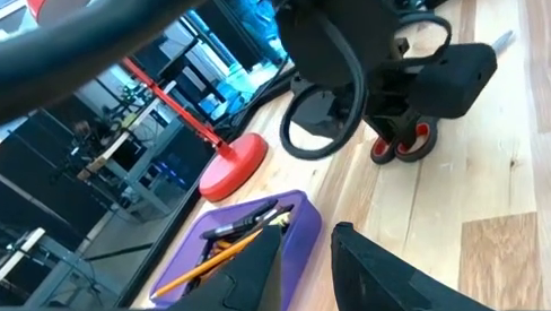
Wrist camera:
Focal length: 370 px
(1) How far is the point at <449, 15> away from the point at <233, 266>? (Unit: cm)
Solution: 57.2
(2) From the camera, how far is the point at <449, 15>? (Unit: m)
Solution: 0.534
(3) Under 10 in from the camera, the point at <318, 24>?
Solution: yep
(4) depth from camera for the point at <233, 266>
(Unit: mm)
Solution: 76
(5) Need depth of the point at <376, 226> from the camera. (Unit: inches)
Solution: 12.6
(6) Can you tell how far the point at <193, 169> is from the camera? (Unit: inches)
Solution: 141.4
